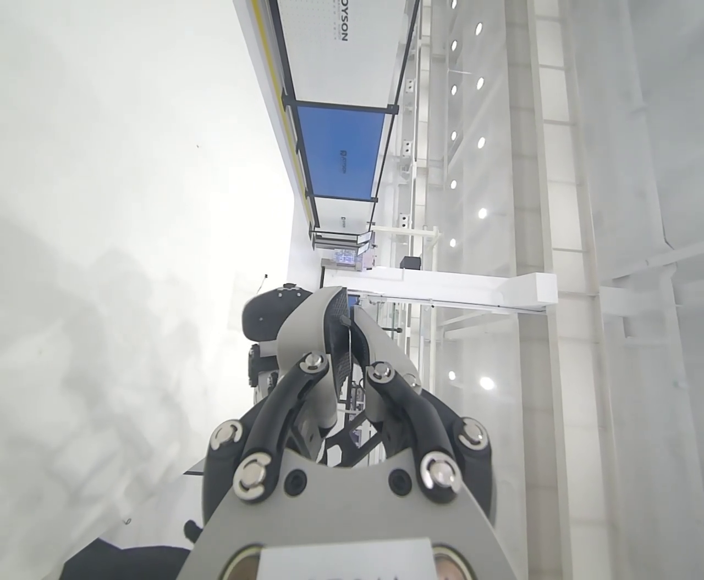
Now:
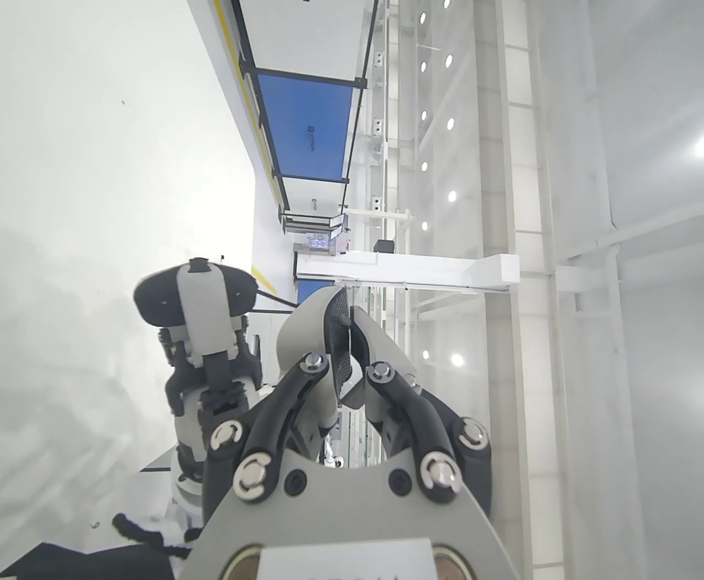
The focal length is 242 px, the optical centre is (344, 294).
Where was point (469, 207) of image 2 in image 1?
[500, 224]
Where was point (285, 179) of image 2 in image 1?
[317, 199]
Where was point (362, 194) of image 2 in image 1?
[389, 211]
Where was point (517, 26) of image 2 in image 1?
[551, 46]
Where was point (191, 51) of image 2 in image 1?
[251, 98]
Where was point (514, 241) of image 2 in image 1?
[551, 259]
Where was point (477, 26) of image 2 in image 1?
[509, 48]
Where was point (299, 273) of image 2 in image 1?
[325, 287]
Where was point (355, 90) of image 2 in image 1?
[387, 116]
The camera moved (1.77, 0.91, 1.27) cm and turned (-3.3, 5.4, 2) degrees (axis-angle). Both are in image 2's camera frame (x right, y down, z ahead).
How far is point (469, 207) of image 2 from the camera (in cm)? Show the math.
In image 1: (500, 224)
Lens distortion: small
With the camera's turn undone = (500, 224) rotated by (3.3, -5.4, -2) degrees = (469, 208)
Parallax in y = 208 - 207 = 1 px, too small to triangulate
Estimated depth ≈ 349.7 cm
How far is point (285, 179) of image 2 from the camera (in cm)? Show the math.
In image 1: (317, 199)
Lens distortion: small
With the camera's turn undone = (317, 199) rotated by (3.3, -5.4, -2) degrees = (289, 182)
Parallax in x = 289 - 285 = 4 px, too small to triangulate
Estimated depth ≈ 240.8 cm
